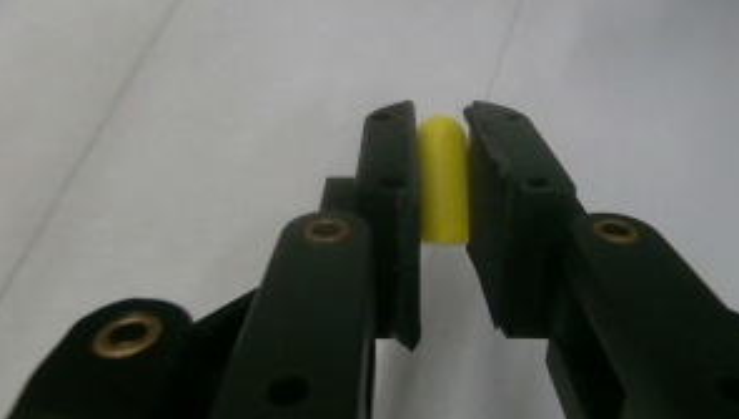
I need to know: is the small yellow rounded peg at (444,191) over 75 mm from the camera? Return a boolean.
True

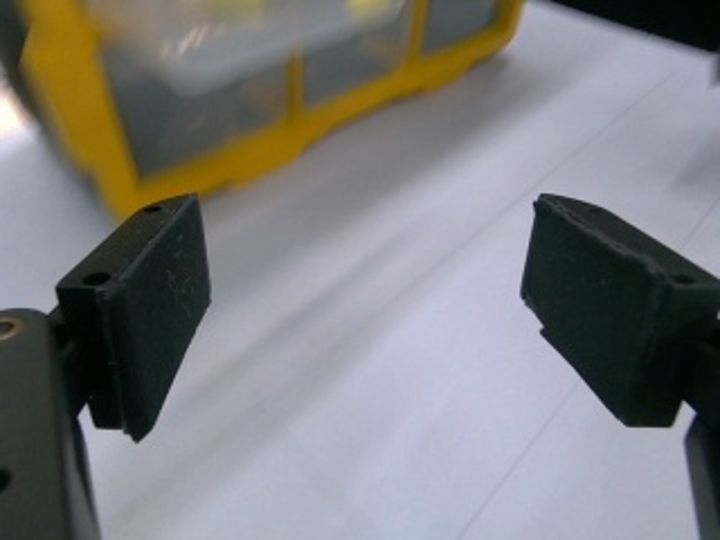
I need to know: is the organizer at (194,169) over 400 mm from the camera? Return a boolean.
False

